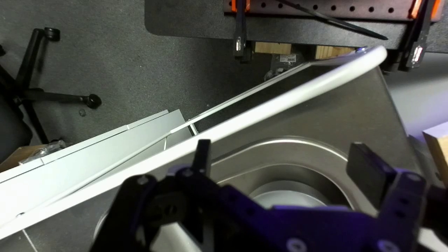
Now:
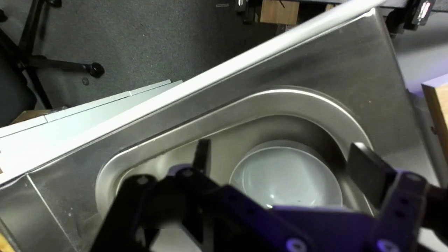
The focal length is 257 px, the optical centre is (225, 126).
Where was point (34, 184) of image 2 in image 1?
[29, 237]
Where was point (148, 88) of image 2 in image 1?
[146, 120]
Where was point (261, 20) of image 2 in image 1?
[256, 50]
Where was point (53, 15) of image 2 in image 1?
[51, 48]
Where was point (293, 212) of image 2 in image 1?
on the gripper
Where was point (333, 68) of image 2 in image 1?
[335, 119]
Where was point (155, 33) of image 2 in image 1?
[152, 64]
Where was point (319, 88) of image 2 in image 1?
[321, 138]
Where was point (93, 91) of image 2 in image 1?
[90, 122]
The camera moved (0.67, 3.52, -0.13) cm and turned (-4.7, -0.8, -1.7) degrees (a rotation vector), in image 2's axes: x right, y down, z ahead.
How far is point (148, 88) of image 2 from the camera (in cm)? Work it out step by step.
Same point in image 1: (146, 120)
Lens distortion: small
With the camera's turn undone = (146, 120) rotated by (4.7, 0.8, 1.7) degrees = (150, 97)
Shift in y = 97 - 88 = 9 px, too small to triangulate
Depth by eye ≈ 106.3 cm
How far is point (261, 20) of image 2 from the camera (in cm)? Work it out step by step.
Same point in image 1: (256, 50)
Lens distortion: small
With the camera's turn undone = (256, 50) rotated by (4.7, 0.8, 1.7) degrees = (263, 27)
Shift in y = 27 - 20 = 7 px, too small to triangulate
Depth by eye ≈ 111.7 cm
